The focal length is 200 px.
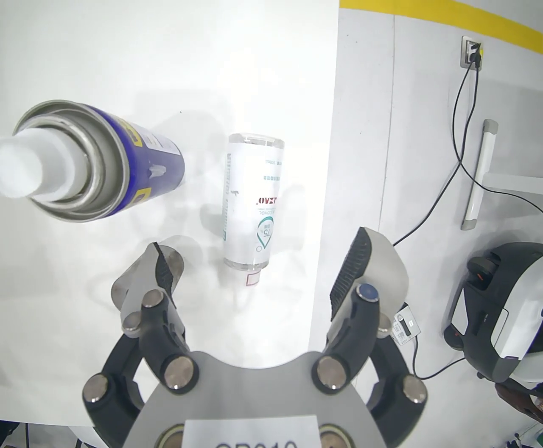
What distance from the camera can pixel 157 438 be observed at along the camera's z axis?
1.81 inches

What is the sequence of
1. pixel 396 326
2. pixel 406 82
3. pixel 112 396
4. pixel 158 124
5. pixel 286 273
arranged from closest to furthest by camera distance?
pixel 112 396 → pixel 158 124 → pixel 286 273 → pixel 406 82 → pixel 396 326

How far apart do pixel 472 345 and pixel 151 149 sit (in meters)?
1.406

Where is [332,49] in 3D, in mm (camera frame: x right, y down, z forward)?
(50, -130, 149)

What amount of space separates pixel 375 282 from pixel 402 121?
0.872m

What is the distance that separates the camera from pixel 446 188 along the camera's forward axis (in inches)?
32.21

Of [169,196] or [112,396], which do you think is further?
[169,196]

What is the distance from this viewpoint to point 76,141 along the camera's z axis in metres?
0.061

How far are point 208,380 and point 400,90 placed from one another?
95.0 centimetres

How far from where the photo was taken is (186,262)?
18.5 cm

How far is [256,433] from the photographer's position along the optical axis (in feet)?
0.157

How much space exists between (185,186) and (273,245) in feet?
0.301

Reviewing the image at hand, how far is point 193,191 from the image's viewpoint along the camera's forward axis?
16.7 centimetres

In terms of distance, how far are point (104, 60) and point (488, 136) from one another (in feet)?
3.987

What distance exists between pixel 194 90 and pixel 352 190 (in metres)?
0.717

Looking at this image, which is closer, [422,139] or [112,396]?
[112,396]

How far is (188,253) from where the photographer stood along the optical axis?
182mm

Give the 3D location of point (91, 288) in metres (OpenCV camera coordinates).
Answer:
(-0.160, 0.062, 0.180)

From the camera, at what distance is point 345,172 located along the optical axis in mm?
742

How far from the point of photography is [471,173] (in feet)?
2.683

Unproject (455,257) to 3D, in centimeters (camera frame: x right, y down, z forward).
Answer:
(87.2, 17.3, 91.2)

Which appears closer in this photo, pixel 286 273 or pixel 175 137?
pixel 175 137

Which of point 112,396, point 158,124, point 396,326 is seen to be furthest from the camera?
point 396,326
